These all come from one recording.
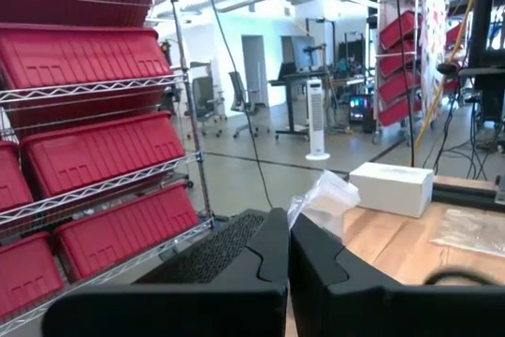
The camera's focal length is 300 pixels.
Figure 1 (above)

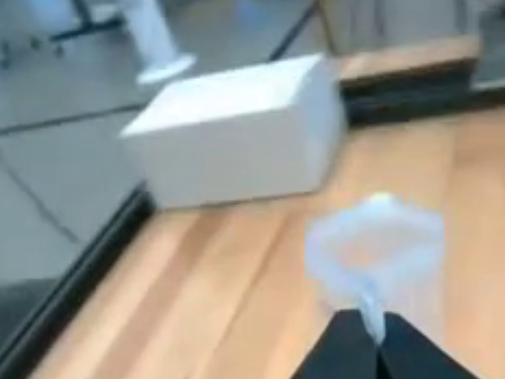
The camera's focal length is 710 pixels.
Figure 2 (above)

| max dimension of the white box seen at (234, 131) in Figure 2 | 18.9 cm |
